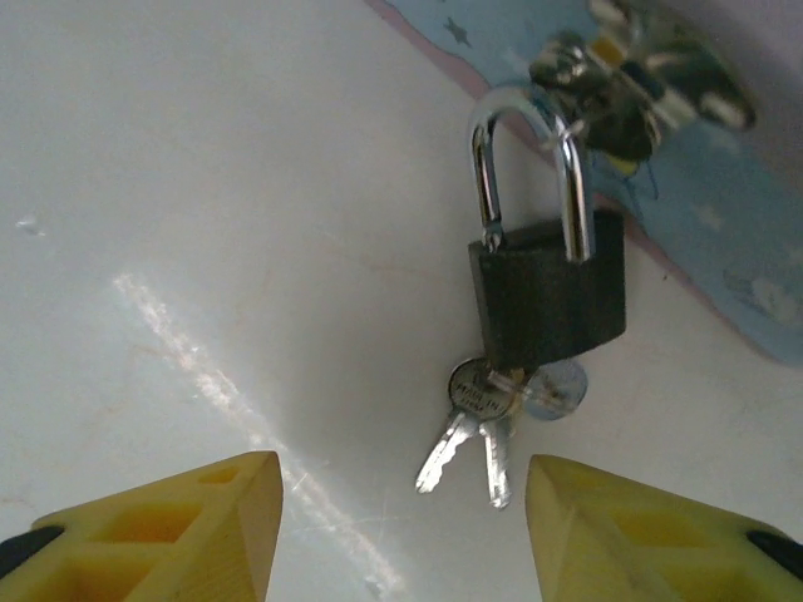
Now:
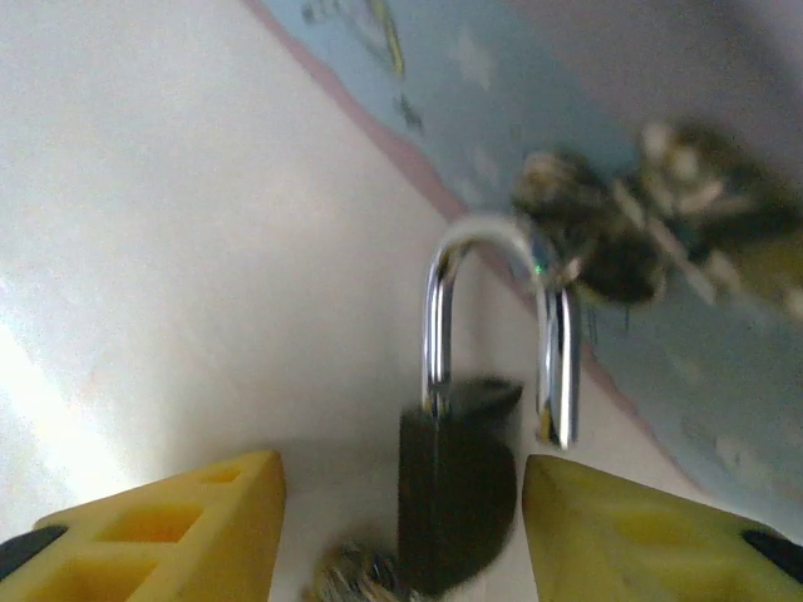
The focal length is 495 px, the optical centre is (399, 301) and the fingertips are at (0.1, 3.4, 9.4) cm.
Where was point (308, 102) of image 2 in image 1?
[376, 39]
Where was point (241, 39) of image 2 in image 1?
out of view
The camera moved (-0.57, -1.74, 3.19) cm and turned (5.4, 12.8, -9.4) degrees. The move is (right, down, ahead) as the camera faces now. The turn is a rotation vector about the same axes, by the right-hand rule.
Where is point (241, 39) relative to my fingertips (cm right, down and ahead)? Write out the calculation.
In image 1: out of view, so can't triangulate
Depth by eye ≈ 9.2 cm
Right of the camera = (x − centre x) × depth ÷ focal length = (241 − 399) × 9.2 ÷ 495 = -2.9 cm
Down from the camera = (y − centre y) × depth ÷ focal length = (39 − 301) × 9.2 ÷ 495 = -4.9 cm
From the fingertips = (right, down, depth) − fingertips = (-2.9, -4.9, 9.2) − (0.1, 3.4, 9.4) = (-3.0, -8.3, -0.2) cm
Between the fingers? no
